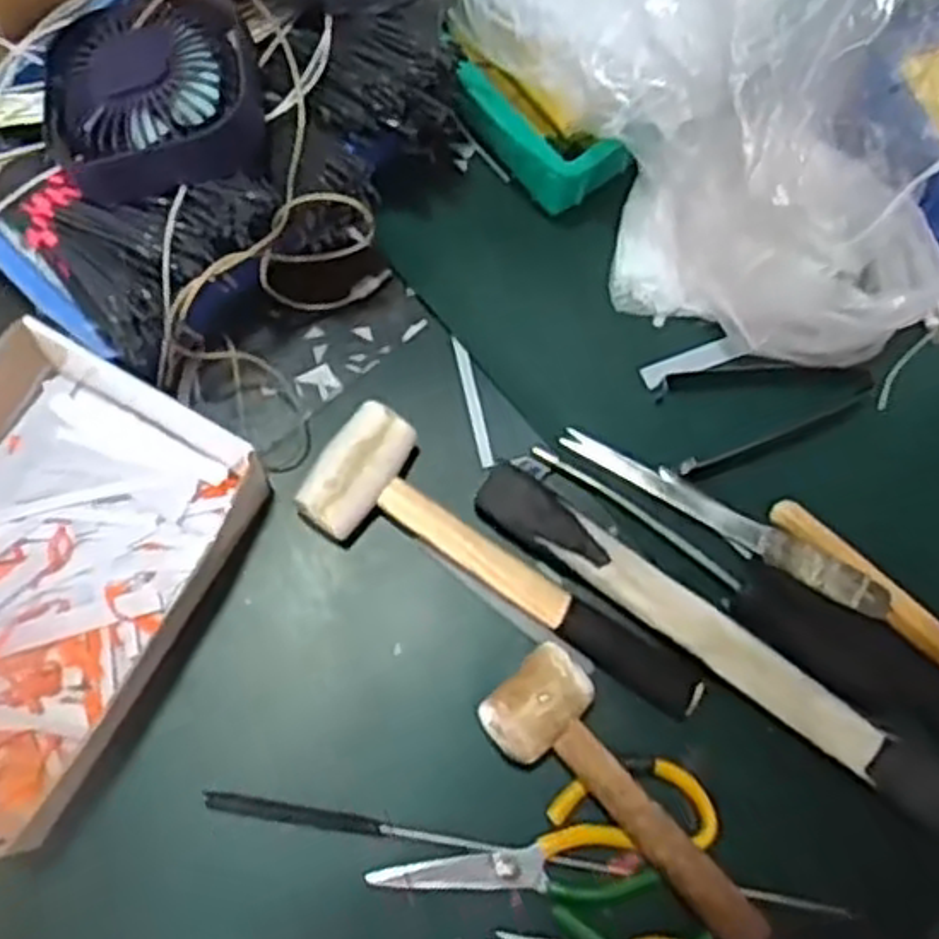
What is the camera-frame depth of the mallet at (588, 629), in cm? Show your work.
Opposite edges: (337, 434), (681, 719)
Actual span across the view ≈ 26.5 cm
Span in the image = √((681 − 337)² + (719 − 434)²) = 447 px
Focal length ≈ 1040 px
Depth = focal length × actual span ÷ span in the image = 1040 × 26.5 ÷ 447 = 61.7 cm
